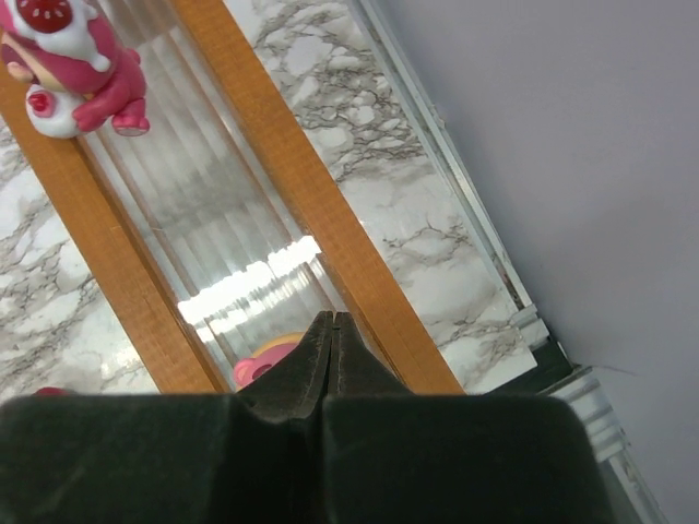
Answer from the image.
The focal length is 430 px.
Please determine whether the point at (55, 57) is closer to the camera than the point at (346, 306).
yes

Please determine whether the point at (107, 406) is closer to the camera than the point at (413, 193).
yes

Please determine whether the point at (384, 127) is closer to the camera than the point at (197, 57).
no

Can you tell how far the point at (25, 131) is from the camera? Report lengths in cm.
17.5 cm

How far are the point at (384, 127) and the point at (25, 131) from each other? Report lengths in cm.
37.1 cm

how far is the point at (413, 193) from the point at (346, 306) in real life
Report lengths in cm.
32.4 cm

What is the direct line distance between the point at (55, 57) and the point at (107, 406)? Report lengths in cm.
14.6 cm

